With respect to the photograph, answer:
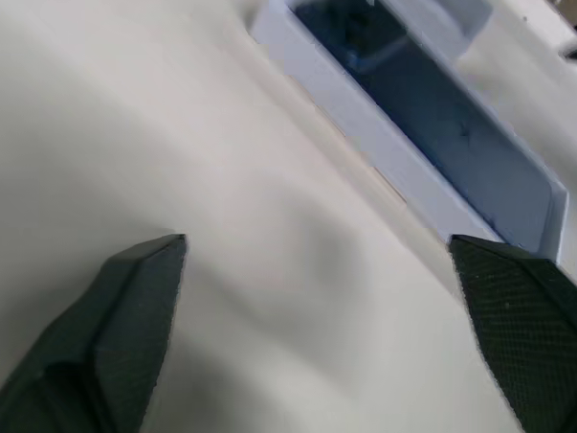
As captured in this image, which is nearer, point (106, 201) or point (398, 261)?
point (106, 201)

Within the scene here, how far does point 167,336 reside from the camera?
8.3 cm

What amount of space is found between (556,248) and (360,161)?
0.120m

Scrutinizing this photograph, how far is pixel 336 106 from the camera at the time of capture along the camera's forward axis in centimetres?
16.5

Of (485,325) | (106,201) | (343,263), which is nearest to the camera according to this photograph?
(485,325)

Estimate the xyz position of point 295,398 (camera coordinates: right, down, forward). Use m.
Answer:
(0.002, 0.053, 0.109)

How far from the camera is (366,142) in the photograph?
0.550ft

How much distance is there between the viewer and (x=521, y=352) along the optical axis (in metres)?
0.071

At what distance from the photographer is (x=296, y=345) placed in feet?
0.382

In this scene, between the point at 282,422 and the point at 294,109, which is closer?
the point at 282,422

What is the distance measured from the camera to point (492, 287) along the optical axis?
82 millimetres

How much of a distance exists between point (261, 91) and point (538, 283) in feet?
0.410

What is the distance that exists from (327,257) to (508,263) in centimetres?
6.9

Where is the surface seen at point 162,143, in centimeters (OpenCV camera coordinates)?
(-4.2, -2.5, 12.5)

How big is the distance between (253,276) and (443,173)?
11.3cm

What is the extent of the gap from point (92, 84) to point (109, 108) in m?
0.011

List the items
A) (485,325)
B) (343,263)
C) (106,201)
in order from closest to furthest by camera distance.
(485,325) < (106,201) < (343,263)

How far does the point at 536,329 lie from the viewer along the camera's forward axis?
0.221 feet

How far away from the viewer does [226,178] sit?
13.2 centimetres

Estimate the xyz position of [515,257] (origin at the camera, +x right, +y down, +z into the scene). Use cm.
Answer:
(4.5, 0.8, 7.5)

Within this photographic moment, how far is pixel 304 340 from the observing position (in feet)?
0.389

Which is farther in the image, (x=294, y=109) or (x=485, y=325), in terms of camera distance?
(x=294, y=109)
